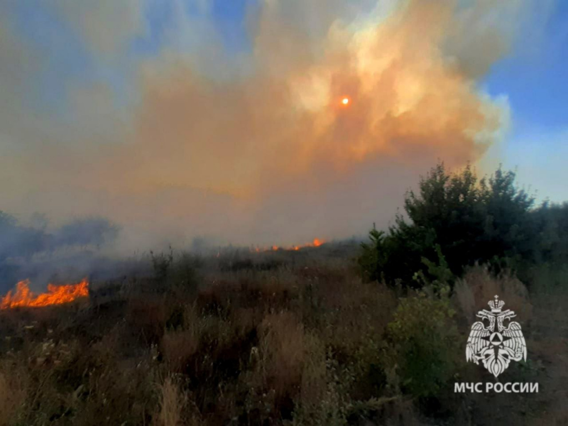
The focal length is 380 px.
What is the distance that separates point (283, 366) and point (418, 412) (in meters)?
1.49

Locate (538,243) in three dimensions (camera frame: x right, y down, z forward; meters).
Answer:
(6.42, 0.76, 9.63)

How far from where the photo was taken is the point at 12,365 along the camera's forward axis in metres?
4.23

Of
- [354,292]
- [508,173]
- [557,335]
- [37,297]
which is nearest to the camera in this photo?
[557,335]

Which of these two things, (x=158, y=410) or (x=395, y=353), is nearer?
(x=158, y=410)

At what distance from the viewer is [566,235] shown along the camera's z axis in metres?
10.7

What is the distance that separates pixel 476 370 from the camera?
174 inches

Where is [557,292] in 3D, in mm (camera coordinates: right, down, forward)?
(5459, 1591, 7645)

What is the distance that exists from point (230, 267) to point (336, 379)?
11687 millimetres

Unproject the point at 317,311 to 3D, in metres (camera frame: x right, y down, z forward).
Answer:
(0.60, 1.79, 6.96)

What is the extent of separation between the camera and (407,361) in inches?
163

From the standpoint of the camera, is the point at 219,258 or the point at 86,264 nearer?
the point at 219,258

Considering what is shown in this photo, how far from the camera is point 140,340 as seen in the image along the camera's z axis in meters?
6.06

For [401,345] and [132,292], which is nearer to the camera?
[401,345]

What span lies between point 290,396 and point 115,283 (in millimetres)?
10150

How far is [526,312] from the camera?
20.1 ft

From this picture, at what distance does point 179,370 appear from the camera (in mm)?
4578

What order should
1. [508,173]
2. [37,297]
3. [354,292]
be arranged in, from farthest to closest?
[37,297] > [508,173] > [354,292]

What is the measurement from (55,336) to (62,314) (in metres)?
1.97

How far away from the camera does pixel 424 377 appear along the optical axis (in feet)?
13.1

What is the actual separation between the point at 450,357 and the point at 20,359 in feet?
15.9

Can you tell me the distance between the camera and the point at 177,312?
7.26 metres

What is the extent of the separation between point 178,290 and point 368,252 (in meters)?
5.16
